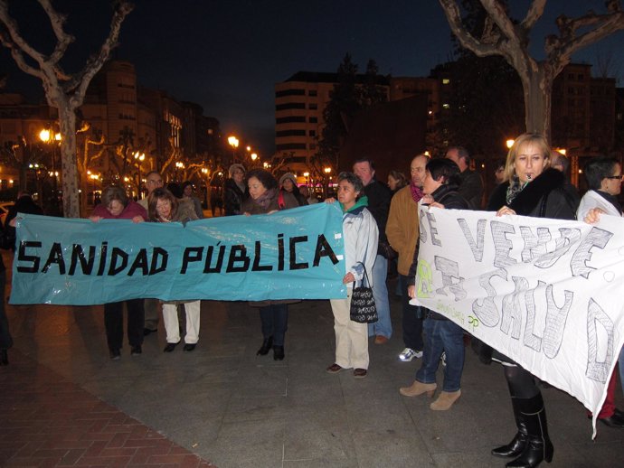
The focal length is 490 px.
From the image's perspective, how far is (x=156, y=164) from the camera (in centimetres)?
7469

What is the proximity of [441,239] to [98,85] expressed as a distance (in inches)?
3066

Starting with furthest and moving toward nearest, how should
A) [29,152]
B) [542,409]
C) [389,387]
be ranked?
[29,152] → [389,387] → [542,409]

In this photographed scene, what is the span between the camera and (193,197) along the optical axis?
750 cm

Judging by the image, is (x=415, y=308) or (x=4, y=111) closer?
(x=415, y=308)

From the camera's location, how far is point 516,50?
31.1 feet

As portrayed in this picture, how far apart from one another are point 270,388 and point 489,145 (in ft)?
84.3

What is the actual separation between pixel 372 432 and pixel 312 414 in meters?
0.55

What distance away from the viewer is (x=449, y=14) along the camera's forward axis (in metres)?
9.62

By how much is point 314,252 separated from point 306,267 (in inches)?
7.3

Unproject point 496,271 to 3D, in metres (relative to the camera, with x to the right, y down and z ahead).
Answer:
(1.32, 0.27, 3.54)

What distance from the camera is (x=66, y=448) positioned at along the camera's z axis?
3619mm

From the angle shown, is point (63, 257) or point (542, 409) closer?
point (542, 409)

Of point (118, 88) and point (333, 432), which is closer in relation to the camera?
point (333, 432)

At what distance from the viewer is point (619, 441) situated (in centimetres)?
354

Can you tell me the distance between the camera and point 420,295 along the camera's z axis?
14.2ft

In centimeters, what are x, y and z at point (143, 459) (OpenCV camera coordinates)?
(-118, 157, 344)

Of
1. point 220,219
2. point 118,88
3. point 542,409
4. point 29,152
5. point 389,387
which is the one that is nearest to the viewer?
point 542,409

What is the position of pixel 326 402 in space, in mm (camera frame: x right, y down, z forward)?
(122, 1462, 4277)

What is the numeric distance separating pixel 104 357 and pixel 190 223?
180 cm

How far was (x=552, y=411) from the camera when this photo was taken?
13.2 ft

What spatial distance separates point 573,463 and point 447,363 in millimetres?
1138

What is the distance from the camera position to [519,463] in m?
3.21
